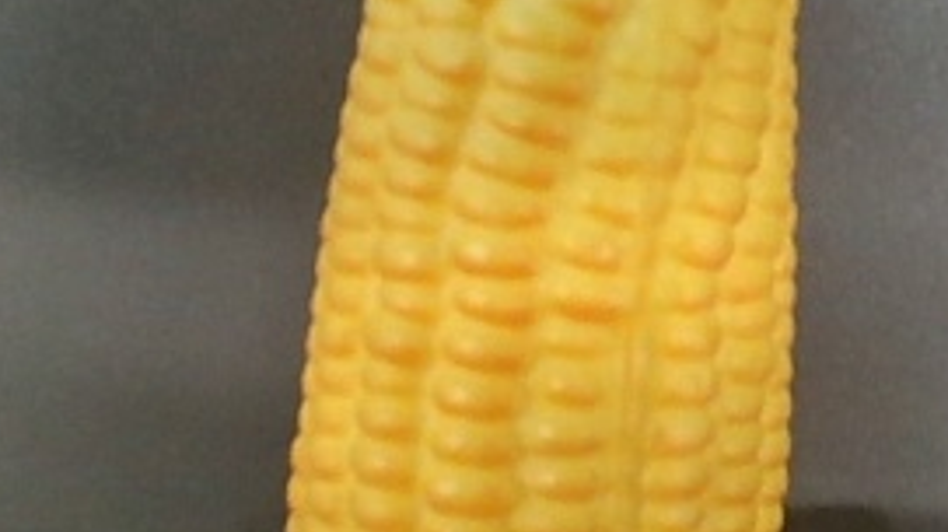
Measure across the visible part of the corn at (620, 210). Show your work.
True size ≈ 4.3 cm
Edge pixels: (332, 187), (796, 224)
Apparent size = √((796 - 332)² + (224 - 187)²) = 465 px
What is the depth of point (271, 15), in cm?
15.0
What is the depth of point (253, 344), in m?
0.155
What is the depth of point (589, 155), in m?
0.113
